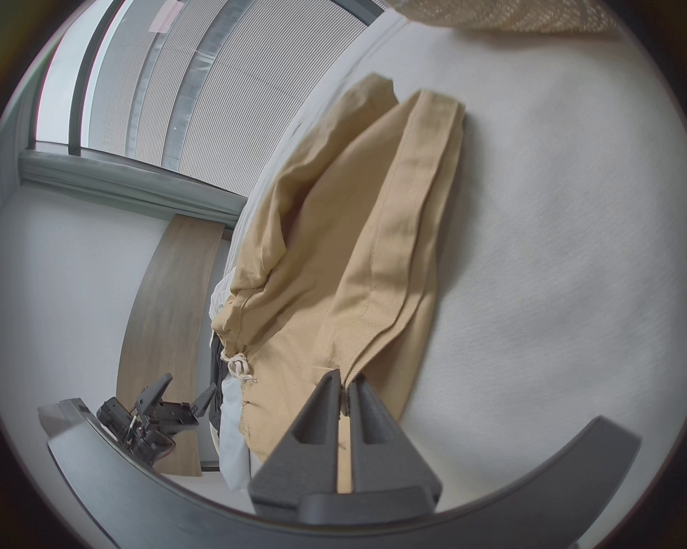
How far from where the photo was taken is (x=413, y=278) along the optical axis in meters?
0.08

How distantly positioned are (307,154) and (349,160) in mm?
33

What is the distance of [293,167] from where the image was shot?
0.362ft

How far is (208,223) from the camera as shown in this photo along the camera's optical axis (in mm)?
1129

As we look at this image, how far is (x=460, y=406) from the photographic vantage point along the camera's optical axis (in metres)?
0.06

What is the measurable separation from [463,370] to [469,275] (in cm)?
4.1

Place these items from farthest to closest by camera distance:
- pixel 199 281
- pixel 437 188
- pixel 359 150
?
pixel 199 281, pixel 359 150, pixel 437 188

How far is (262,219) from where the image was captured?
0.13 metres

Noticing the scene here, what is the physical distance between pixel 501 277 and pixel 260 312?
207mm

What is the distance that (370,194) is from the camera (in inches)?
4.44

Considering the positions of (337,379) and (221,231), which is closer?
(337,379)

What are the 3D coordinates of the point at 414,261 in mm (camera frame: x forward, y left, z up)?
(79, -32, 6)

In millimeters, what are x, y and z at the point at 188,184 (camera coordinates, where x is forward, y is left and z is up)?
(890, 983, 574)

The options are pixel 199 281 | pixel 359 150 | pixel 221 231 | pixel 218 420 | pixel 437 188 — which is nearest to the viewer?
pixel 437 188

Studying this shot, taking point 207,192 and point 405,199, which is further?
point 207,192

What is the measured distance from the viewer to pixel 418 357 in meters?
0.08

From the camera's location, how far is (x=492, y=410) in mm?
50

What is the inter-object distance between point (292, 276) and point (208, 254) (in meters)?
1.20

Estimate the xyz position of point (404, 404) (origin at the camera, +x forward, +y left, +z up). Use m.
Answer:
(0.082, -0.032, -0.067)

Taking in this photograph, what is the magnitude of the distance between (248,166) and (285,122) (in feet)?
1.22

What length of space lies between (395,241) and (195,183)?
141.8 centimetres

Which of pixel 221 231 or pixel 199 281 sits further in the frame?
pixel 221 231

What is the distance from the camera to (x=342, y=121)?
0.10 metres
